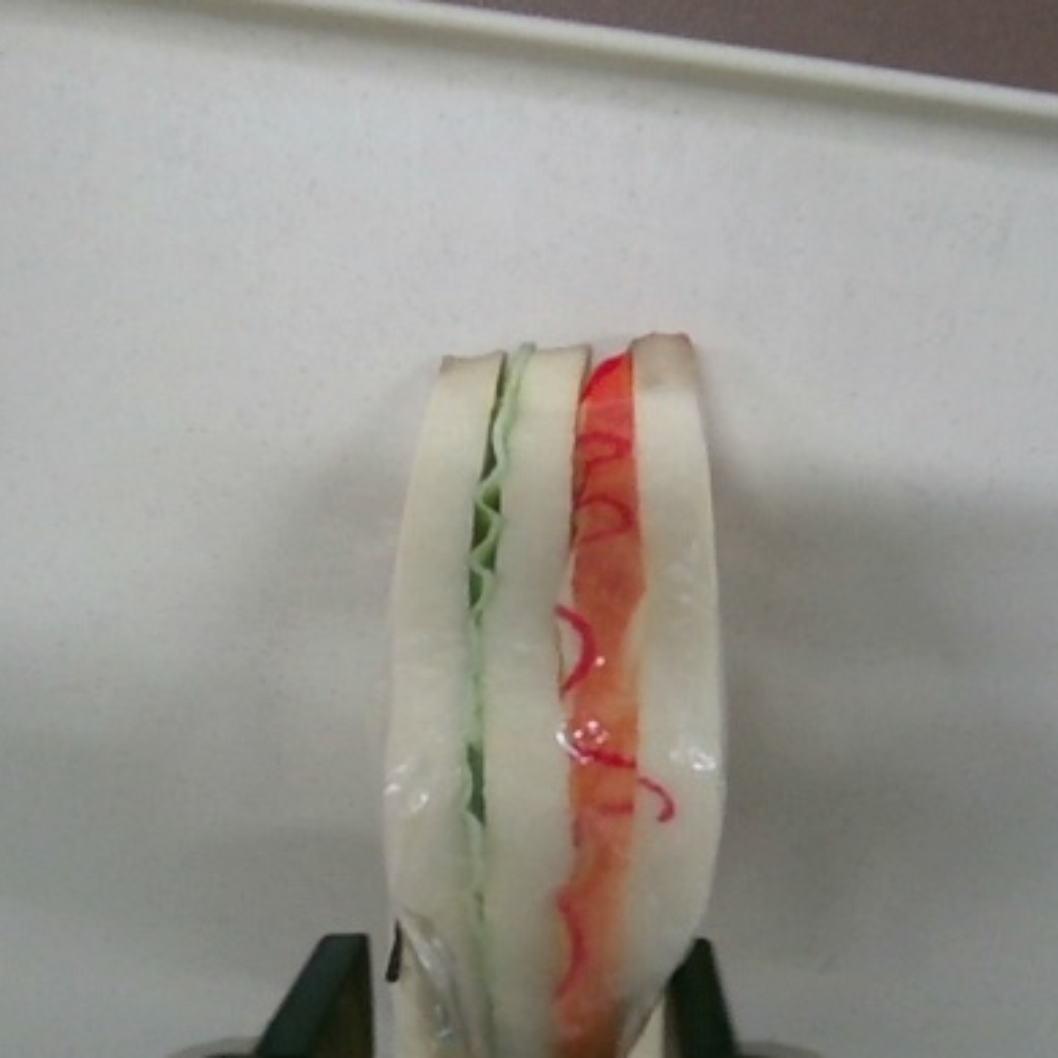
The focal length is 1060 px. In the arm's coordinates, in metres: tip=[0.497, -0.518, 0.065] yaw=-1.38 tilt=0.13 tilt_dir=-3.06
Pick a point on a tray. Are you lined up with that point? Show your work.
Tray: at (107, 269)
Spot straight below the gripper: (520, 986)
Error right in the image ≈ -0.076 m
Error up in the image ≈ 0.109 m
Image right, in the arm's axes = (cos(yaw), sin(yaw)) = (cos(-1.38), sin(-1.38)) = (0.190, -0.982)
Image up, in the arm's axes = (-sin(yaw), cos(yaw)) = (0.982, 0.190)
Move = error right * image right + error up * image up = -0.076 * (0.190, -0.982) + 0.109 * (0.982, 0.190) = (0.093, 0.095) m
Goal = tip + move = (0.497, -0.518) + (0.093, 0.095) = (0.590, -0.423) m
Length of the move = sqrt(0.093^2 + 0.095^2) = 0.133 m
Lined up (within 0.02 m)? 0.133 >= 0.02, so no
